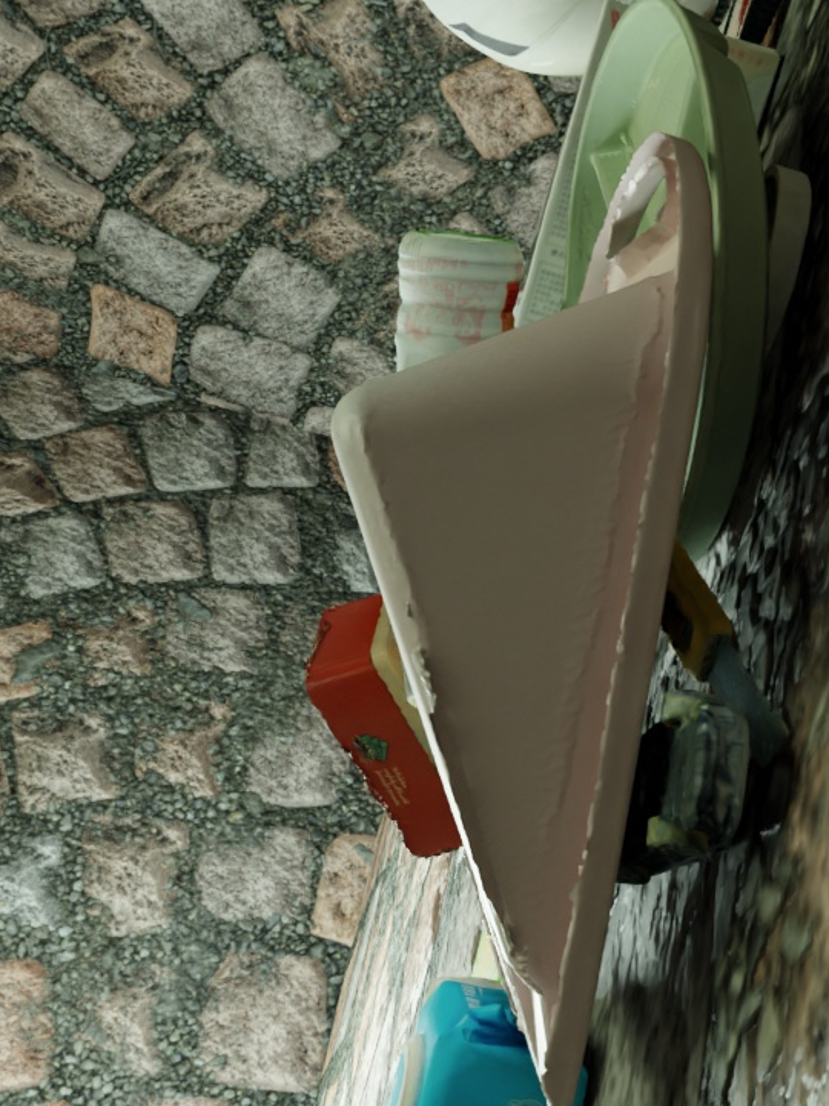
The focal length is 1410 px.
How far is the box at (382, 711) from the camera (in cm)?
90.8
